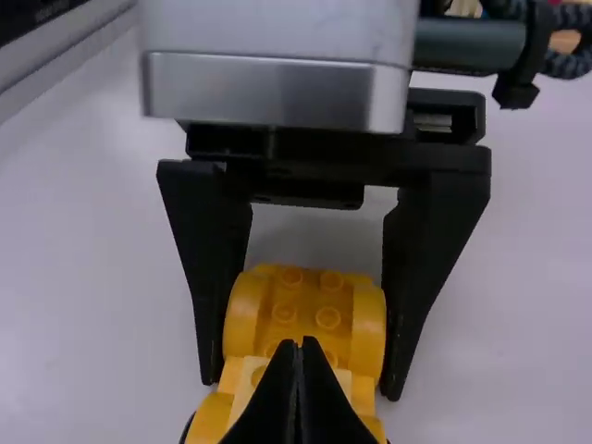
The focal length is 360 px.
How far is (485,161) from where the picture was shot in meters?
0.103

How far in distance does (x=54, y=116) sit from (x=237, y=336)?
23.9 centimetres

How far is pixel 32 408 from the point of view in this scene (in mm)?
129

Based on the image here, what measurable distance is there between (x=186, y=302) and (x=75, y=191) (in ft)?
0.344

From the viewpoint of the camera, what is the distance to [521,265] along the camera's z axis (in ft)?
0.562

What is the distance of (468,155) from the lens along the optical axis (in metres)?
0.103

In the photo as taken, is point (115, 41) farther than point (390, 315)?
Yes

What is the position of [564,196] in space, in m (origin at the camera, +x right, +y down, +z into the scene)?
(0.152, -0.017, 0.203)

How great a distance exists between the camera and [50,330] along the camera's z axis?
0.149m

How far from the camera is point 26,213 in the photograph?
0.636ft

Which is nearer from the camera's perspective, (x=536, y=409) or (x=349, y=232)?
(x=536, y=409)

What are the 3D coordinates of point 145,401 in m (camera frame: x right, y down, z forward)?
(-0.055, 0.064, 0.131)

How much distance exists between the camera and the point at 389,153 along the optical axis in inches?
4.17

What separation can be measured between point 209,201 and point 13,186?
0.552ft

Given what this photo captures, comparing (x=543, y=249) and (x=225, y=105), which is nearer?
(x=225, y=105)

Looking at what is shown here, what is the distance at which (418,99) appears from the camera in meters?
0.112

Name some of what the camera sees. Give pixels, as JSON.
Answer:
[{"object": "pale brick", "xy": [242, 381]}]

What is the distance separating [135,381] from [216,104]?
119 mm
